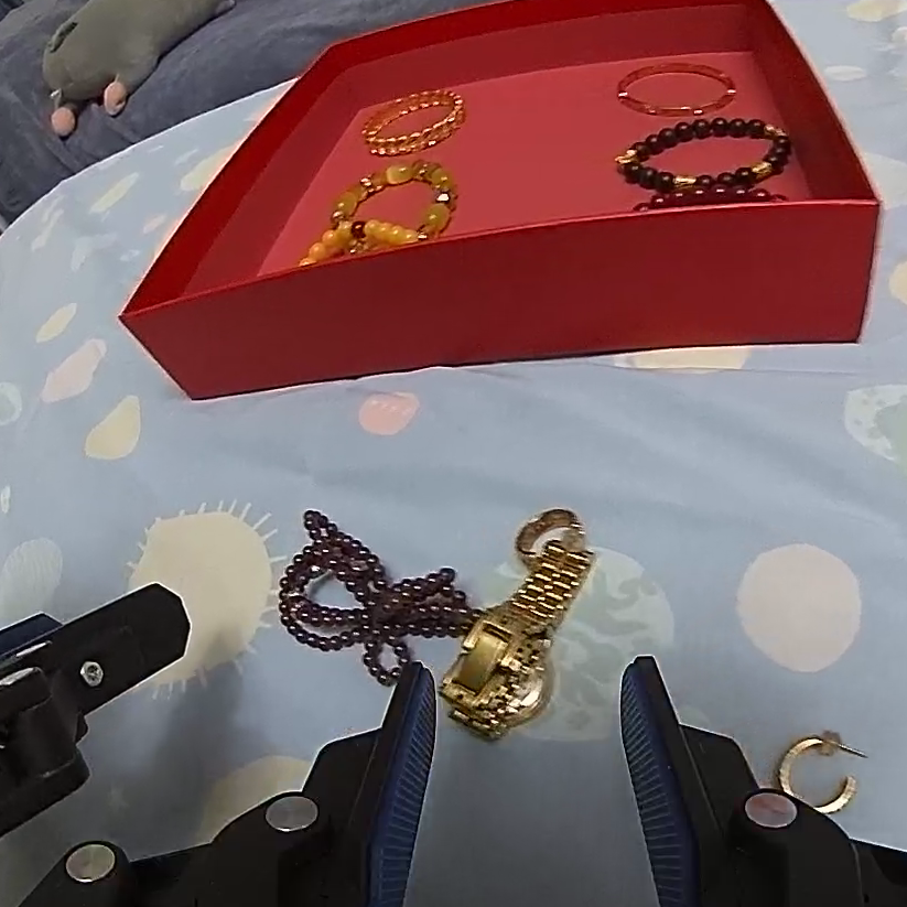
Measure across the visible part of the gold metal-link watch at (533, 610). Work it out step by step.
Actual span: about 5.8 cm
Endpoints: (476, 732), (577, 518)
Apparent span = sqrt((577 - 476)^2 + (732 - 518)^2) = 237 px
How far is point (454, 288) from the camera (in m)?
0.182
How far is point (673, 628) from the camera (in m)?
0.152
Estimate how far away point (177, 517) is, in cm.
21.1
